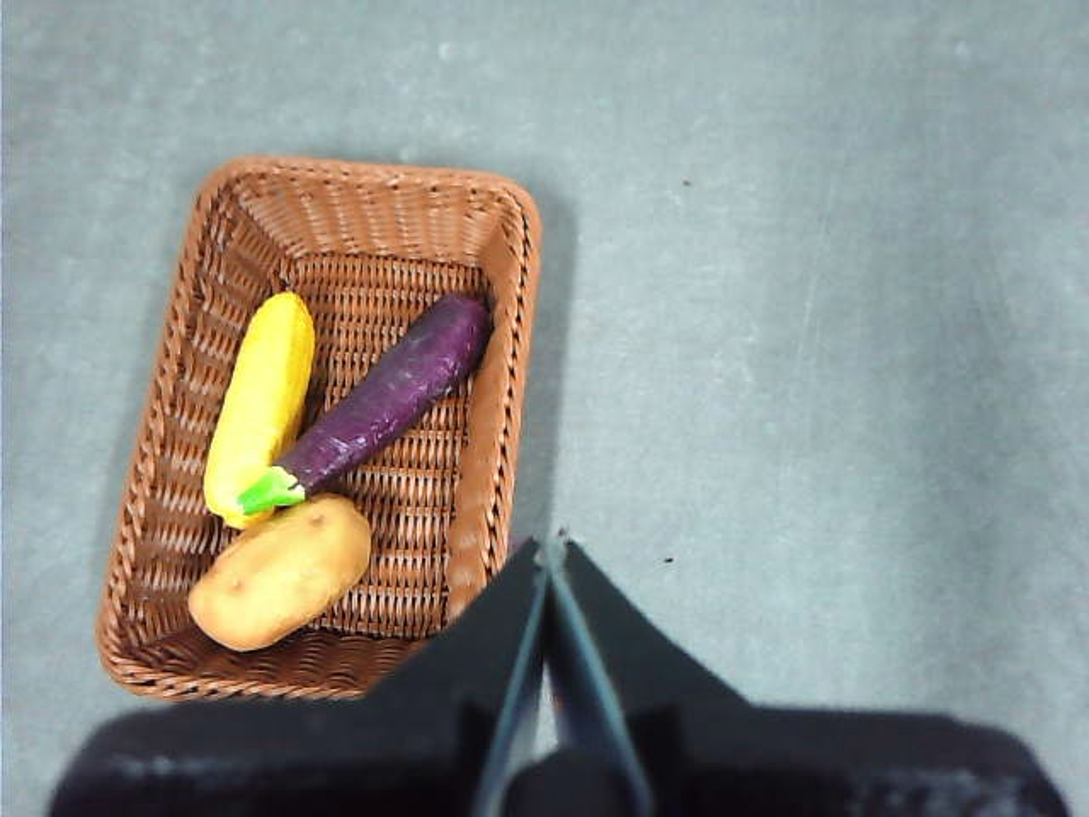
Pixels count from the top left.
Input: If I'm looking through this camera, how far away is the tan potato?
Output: 14.5 inches
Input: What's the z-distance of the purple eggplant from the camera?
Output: 15.8 inches
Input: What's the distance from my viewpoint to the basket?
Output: 17.5 inches
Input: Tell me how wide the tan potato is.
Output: 2.2 inches
